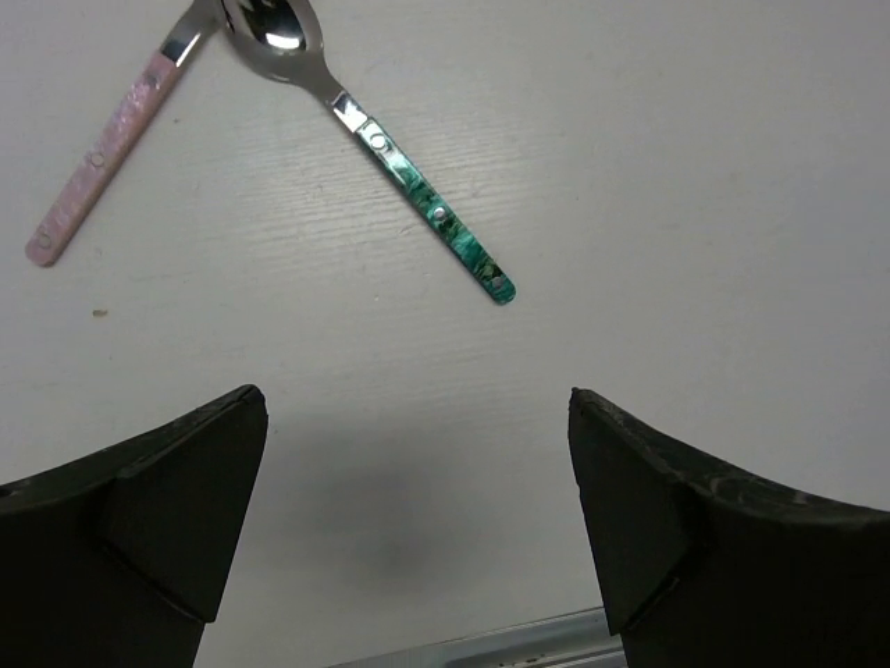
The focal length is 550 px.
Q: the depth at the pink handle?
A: 0.253 m
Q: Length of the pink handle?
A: 0.115 m
